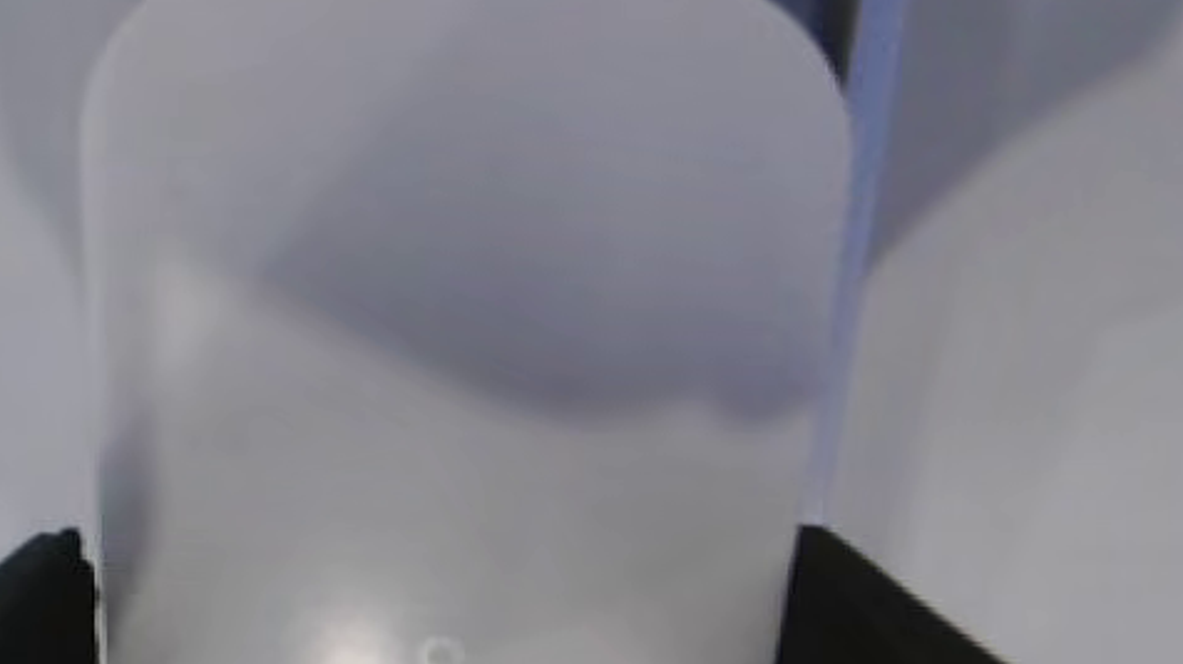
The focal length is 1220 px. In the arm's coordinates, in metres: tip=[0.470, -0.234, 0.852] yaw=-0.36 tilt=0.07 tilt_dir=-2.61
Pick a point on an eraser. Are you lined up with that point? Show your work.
Eraser: at (453, 446)
Where the gripper would land: (418, 605)
Offset right in the image ≈ 0.003 m
Offset up in the image ≈ 0.023 m
Image right, in the arm's axes = (cos(yaw), sin(yaw)) = (cos(-0.36), sin(-0.36)) = (0.936, -0.352)
Image up, in the arm's axes = (-sin(yaw), cos(yaw)) = (0.352, 0.936)
Move = offset right × image right + offset up × image up = 0.003 × (0.936, -0.352) + 0.023 × (0.352, 0.936) = (0.011, 0.020) m
Target = tip + move = (0.470, -0.234) + (0.011, 0.020) = (0.481, -0.214) m
Length of the move = √(0.011² + 0.020²) = 0.023 m
Lined up (within 0.02 m)? 0.023 ≥ 0.02, so no
